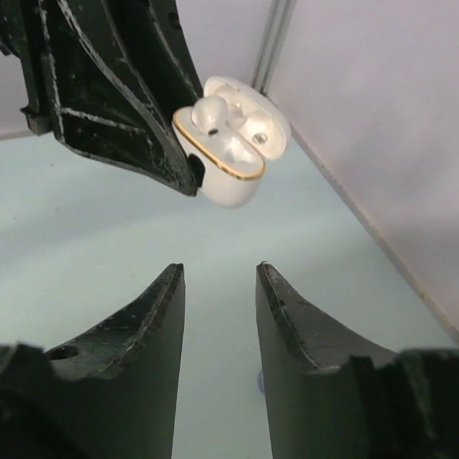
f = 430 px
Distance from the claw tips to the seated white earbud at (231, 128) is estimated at 0.078 m.
